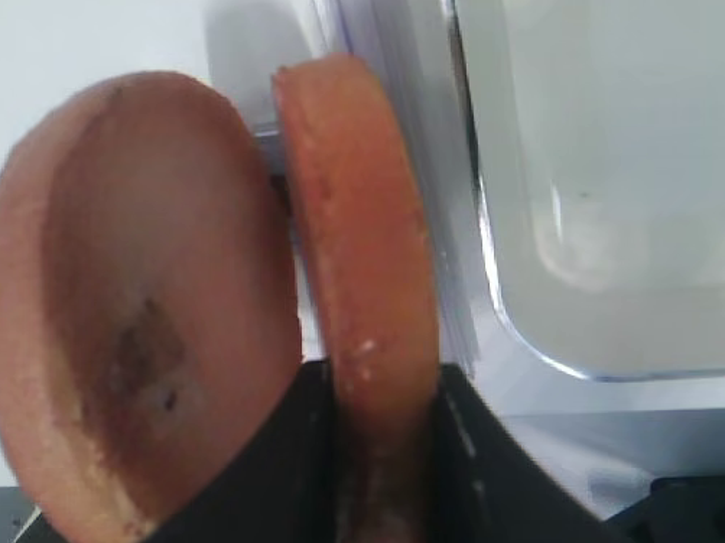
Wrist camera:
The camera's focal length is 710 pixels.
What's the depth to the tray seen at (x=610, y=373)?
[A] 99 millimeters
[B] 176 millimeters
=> [B]
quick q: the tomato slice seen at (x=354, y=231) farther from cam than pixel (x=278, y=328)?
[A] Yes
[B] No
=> [B]
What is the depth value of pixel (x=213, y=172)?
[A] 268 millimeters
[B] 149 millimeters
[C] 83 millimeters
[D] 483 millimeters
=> [B]
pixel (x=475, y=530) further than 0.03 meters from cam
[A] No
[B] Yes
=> [B]
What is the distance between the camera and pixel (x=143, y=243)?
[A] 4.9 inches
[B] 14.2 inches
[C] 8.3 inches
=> [A]
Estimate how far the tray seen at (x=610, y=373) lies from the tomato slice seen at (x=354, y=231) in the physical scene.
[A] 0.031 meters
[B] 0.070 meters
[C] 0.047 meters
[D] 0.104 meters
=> [D]
